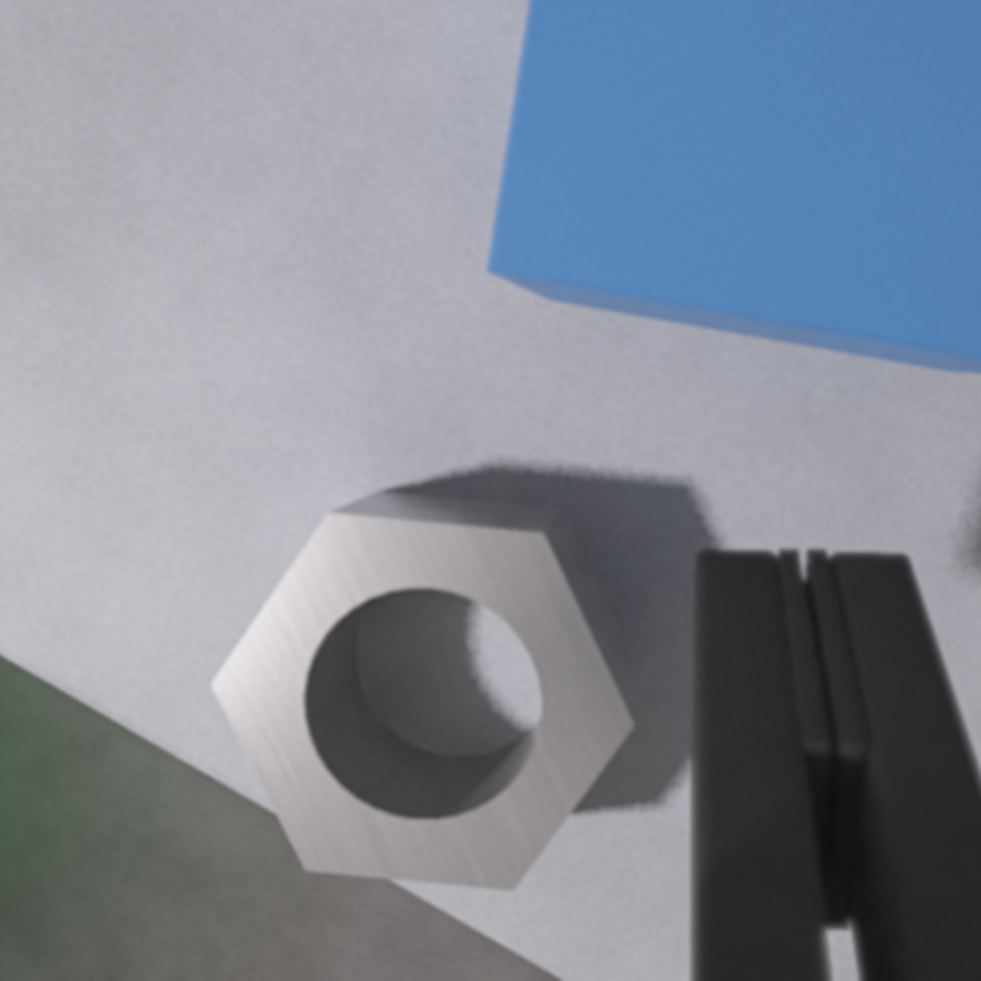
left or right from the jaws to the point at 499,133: left
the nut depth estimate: 5.3 inches
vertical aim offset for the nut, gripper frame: 1.2 inches down
